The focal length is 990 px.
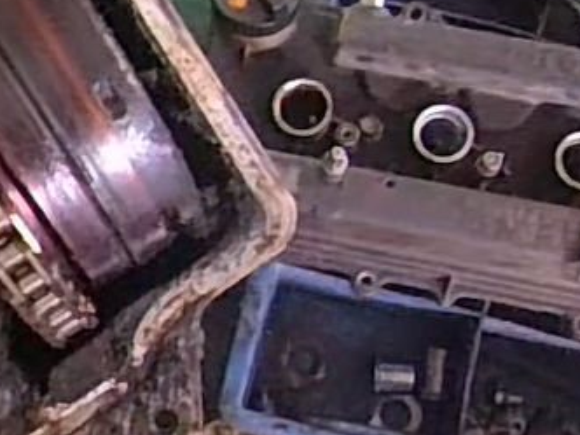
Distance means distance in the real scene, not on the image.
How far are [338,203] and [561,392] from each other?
0.734 feet

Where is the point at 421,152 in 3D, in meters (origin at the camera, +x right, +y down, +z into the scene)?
(0.079, -0.039, 0.598)

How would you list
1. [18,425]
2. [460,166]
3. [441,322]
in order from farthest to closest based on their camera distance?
1. [441,322]
2. [460,166]
3. [18,425]

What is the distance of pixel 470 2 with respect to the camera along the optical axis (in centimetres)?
75.1

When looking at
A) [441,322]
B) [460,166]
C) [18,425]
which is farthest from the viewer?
[441,322]

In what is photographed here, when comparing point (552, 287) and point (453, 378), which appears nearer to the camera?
point (552, 287)

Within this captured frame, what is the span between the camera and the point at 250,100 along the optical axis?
610 millimetres

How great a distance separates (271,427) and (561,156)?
243 millimetres

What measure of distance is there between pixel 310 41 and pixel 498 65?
0.375 feet

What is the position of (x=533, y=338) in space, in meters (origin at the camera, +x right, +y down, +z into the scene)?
(0.160, 0.080, 0.652)

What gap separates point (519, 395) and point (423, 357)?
70 mm

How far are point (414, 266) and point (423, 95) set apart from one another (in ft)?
0.34

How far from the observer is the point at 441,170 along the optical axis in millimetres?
596

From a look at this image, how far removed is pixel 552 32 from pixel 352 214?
21.8 centimetres

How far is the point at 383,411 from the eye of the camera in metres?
0.71

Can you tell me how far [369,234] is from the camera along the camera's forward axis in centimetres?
60.8

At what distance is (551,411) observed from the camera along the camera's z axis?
0.70 m

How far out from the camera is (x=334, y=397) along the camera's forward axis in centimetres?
71.1

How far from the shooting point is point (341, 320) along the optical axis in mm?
697

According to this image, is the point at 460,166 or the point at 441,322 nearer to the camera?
the point at 460,166

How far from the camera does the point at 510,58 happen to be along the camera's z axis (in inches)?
23.45

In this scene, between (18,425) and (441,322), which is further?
(441,322)

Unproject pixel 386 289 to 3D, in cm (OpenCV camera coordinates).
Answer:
(6.2, 4.6, 63.7)
